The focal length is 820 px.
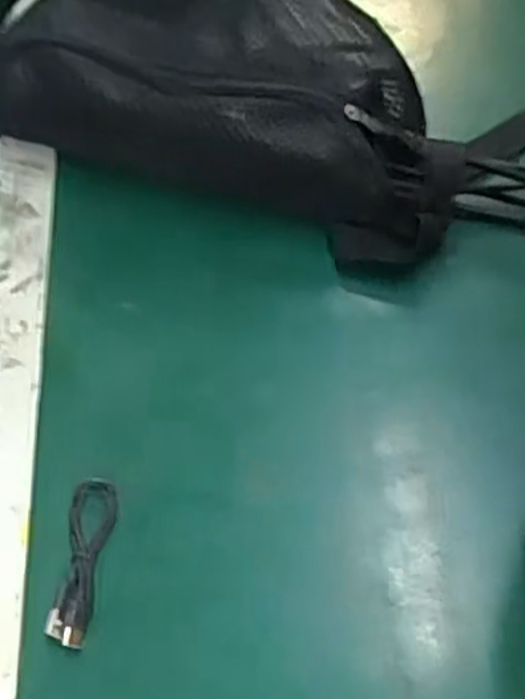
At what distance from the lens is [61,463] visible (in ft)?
1.420

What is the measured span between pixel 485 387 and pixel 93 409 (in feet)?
0.692

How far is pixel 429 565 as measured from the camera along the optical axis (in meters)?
0.381

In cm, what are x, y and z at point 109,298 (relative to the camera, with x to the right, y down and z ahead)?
(-8.9, -2.9, 48.3)

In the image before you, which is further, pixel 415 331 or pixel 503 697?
pixel 415 331

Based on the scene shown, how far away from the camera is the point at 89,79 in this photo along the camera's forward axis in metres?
0.473

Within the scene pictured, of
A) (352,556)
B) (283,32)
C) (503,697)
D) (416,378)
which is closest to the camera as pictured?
(503,697)

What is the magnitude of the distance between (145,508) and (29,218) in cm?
20.6

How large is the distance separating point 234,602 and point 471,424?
0.492 ft

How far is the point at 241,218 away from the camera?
47.4 centimetres

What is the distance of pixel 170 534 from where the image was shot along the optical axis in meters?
0.399

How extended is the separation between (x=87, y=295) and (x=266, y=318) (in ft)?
0.373

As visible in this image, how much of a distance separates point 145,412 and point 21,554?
0.097m

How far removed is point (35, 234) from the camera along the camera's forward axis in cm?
50.2

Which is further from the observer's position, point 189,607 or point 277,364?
point 277,364

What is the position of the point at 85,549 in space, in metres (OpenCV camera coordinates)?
(-0.086, 0.097, 0.392)

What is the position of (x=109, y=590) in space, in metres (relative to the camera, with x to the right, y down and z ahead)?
(-0.074, 0.117, 0.390)

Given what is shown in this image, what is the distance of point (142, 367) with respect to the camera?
455 millimetres

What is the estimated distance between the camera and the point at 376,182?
0.456m

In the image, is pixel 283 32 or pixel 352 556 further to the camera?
pixel 283 32

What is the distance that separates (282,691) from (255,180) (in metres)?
0.267

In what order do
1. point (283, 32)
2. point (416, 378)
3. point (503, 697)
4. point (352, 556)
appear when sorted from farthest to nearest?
point (283, 32), point (416, 378), point (352, 556), point (503, 697)

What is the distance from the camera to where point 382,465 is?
1.354 ft
